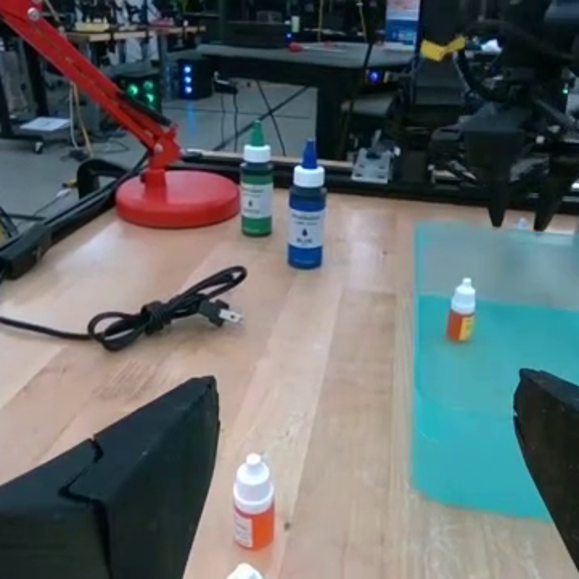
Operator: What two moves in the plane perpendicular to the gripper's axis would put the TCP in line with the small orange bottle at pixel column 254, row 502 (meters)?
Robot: Shift 0.038 meters to the left and 0.118 meters down.
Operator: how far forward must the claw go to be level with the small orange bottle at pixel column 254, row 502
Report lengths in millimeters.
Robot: 97 millimeters ahead.
